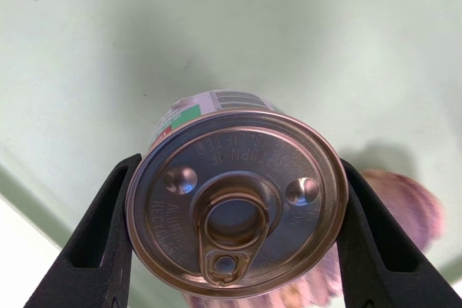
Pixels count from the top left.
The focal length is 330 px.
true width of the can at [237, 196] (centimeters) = 6.5
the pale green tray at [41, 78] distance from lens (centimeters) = 17.2
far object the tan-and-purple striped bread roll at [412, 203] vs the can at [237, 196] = tan-and-purple striped bread roll
